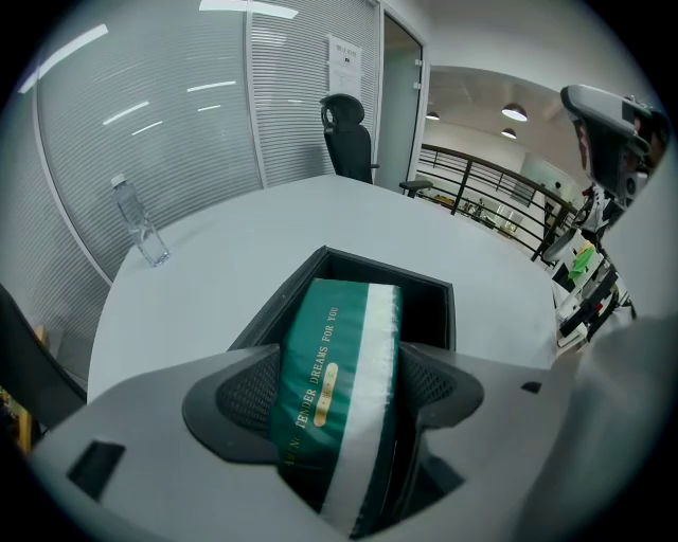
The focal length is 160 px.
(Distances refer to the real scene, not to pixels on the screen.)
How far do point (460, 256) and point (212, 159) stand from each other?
1071mm

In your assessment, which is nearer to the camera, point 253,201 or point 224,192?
point 253,201

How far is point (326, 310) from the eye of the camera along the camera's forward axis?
0.326 feet

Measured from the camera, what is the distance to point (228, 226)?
14.77 inches

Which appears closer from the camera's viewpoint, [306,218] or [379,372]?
[379,372]

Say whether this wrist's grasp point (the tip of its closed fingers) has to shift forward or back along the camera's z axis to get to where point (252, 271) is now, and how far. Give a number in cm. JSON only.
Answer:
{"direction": "forward", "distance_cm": 14.5}

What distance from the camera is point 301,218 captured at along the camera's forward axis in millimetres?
393

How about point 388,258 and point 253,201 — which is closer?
point 388,258

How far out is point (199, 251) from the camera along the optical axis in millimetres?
296

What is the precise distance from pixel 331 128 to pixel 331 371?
3.227 ft

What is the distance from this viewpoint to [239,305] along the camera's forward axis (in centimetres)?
20.6

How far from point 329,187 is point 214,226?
1.424 feet

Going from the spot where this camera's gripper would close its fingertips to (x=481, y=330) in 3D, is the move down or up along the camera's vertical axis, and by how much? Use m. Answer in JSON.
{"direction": "down", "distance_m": 0.033}

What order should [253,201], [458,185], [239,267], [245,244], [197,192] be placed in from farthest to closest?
[458,185], [197,192], [253,201], [245,244], [239,267]

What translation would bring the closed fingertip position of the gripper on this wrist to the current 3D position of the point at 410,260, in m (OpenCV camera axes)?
(0.127, -0.070, 0.167)

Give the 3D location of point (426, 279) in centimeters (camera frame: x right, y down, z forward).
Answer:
(7.6, 0.9, 12.5)

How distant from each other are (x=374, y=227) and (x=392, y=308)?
30.3cm

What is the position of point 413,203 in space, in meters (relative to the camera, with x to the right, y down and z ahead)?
(0.263, -0.227, 0.493)

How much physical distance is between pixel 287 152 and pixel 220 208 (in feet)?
2.060

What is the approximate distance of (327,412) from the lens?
0.063 metres

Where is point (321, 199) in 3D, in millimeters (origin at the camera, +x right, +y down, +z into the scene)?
(-50, -231, 496)

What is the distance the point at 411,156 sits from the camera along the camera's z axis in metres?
1.782

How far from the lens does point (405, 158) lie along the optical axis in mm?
1804

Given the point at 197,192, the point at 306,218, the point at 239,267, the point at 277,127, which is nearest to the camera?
the point at 239,267

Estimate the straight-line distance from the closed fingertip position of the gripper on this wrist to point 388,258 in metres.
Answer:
0.204

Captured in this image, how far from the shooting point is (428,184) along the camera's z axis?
81.5 centimetres
